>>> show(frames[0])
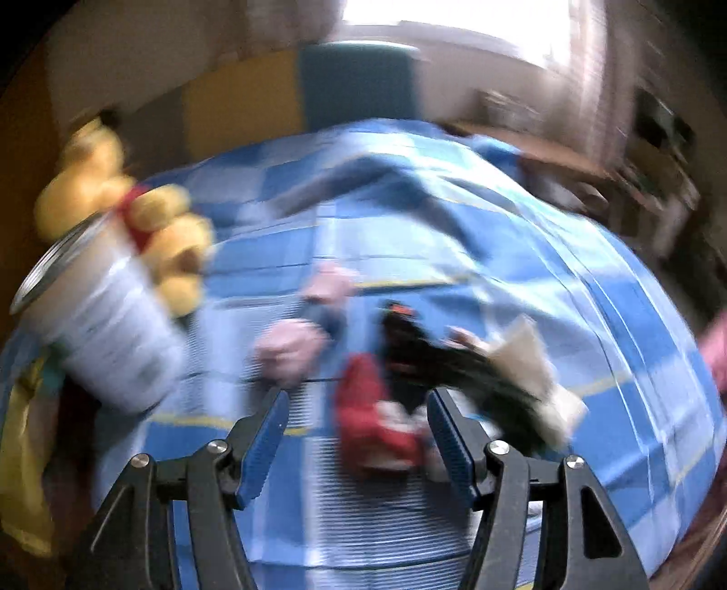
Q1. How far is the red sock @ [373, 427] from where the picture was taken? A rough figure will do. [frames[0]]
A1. 16 cm, roughly.

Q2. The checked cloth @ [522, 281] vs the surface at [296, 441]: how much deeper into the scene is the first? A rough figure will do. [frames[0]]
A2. Just about 10 cm.

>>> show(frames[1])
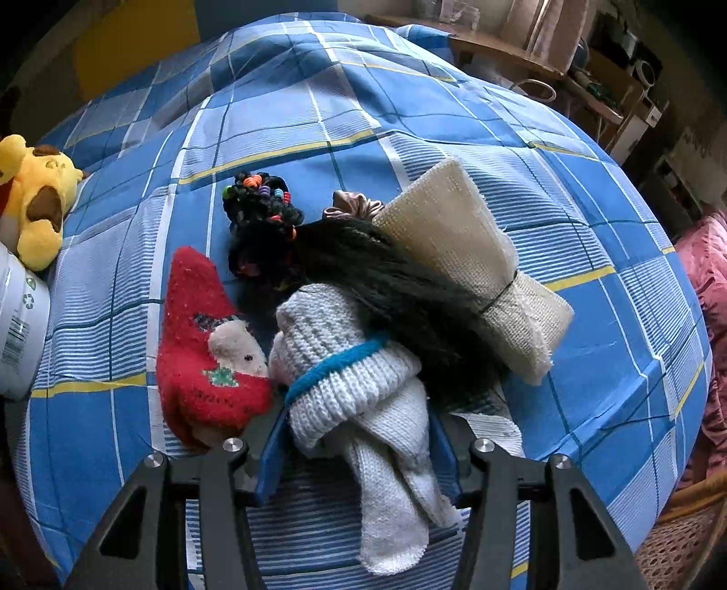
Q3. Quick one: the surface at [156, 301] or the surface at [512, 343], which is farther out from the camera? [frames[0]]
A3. Looks like the surface at [156, 301].

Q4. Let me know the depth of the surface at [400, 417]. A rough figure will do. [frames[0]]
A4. About 19 cm from the camera.

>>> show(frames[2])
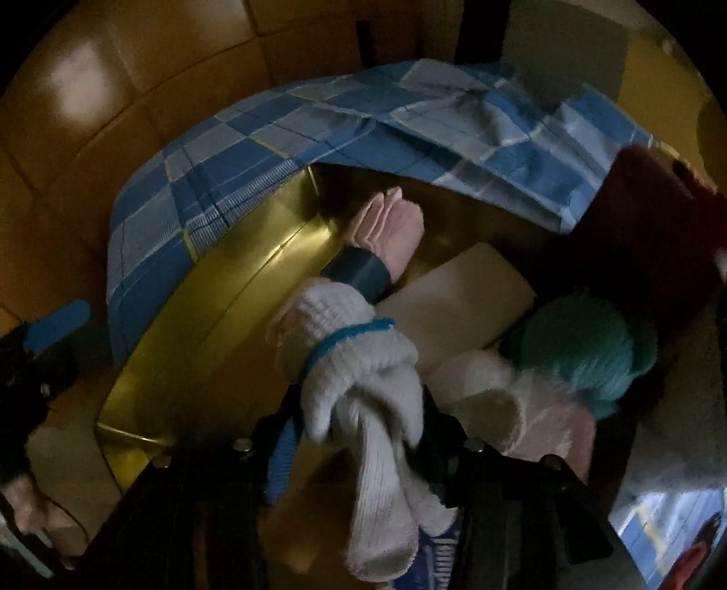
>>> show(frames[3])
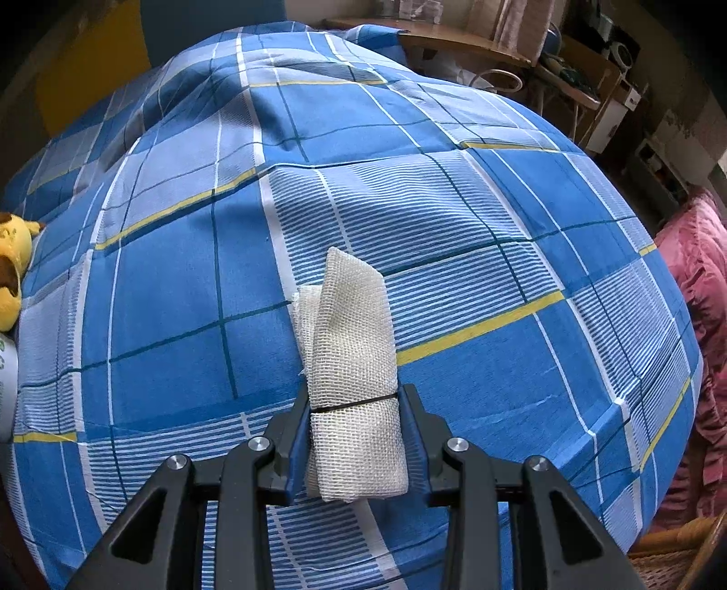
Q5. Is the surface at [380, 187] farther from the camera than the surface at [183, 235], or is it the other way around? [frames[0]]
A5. It would be the surface at [380, 187].

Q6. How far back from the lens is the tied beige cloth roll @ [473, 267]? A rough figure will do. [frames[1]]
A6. Roughly 11 cm from the viewpoint.

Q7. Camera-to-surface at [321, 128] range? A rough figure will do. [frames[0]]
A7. That's 70 cm.

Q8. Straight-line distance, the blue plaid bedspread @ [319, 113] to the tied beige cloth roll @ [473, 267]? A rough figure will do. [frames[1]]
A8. About 22 cm.

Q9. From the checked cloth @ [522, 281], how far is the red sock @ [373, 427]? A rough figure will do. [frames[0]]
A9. It comes to 26 cm.

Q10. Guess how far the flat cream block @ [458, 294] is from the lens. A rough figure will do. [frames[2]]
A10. 16 cm or so.

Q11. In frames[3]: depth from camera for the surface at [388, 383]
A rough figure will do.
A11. I'd estimate 11 cm.

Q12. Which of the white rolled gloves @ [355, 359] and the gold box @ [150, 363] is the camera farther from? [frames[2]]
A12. Farther: the gold box

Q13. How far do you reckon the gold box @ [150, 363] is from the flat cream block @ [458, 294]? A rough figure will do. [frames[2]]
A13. ~21 cm

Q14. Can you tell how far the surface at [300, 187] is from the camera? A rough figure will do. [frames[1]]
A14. Estimated at 17 cm.

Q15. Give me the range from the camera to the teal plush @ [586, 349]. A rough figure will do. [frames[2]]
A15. The teal plush @ [586, 349] sits about 9 cm away.

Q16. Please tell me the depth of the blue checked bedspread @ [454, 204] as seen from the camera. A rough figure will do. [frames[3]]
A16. It's about 18 cm away.

